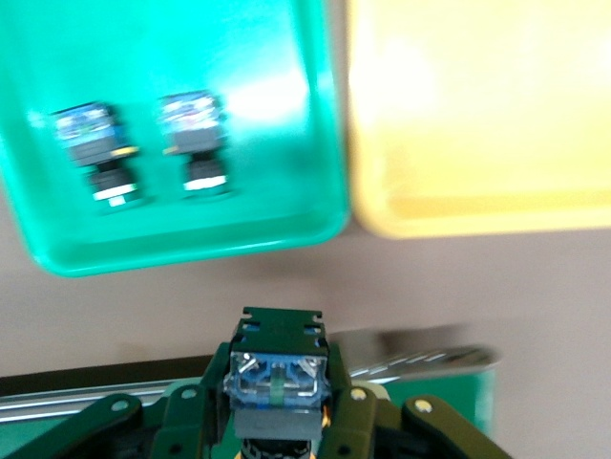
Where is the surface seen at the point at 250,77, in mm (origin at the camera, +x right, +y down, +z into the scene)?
(-43, -115, 276)

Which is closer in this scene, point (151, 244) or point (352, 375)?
point (352, 375)

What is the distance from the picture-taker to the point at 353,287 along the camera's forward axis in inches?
12.89

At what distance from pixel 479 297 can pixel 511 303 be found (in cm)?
3.1

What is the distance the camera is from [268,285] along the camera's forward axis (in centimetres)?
32.6

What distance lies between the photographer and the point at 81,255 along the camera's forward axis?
30.1 centimetres

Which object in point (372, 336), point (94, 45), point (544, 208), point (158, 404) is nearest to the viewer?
point (158, 404)

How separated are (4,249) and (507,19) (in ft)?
1.445

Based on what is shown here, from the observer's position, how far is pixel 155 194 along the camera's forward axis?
30.1 centimetres

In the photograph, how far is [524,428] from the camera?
37.7 centimetres

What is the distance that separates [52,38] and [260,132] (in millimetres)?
162

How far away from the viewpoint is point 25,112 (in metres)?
0.278

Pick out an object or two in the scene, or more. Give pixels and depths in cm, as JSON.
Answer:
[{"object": "yellow button", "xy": [275, 392], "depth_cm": 11.8}]

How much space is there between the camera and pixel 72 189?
0.979 feet

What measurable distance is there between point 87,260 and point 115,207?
4.8 cm

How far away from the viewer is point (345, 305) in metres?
0.332

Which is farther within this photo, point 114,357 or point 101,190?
point 114,357

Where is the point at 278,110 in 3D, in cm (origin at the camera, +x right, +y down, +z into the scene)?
(-2.3, -9.2, 28.3)
